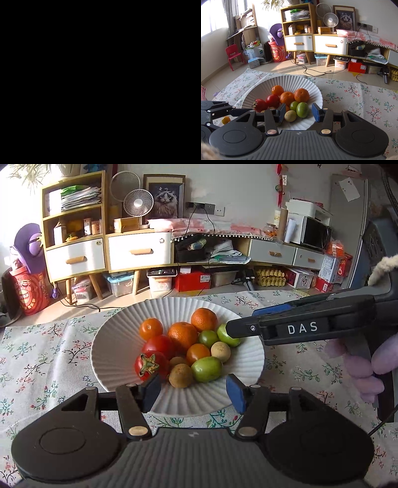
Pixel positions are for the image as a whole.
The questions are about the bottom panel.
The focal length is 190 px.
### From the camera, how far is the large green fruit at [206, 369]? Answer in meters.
I'd say 0.185 m.

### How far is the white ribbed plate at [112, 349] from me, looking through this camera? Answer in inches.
The white ribbed plate at [112, 349] sits about 8.2 in away.

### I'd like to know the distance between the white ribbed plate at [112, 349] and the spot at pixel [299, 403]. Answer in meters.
Approximately 0.201 m.

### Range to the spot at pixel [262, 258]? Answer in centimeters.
117.9 cm or so.

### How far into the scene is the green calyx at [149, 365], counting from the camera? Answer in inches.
Roughly 6.7 in.

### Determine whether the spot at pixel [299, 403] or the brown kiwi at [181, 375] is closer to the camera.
The spot at pixel [299, 403] is closest.

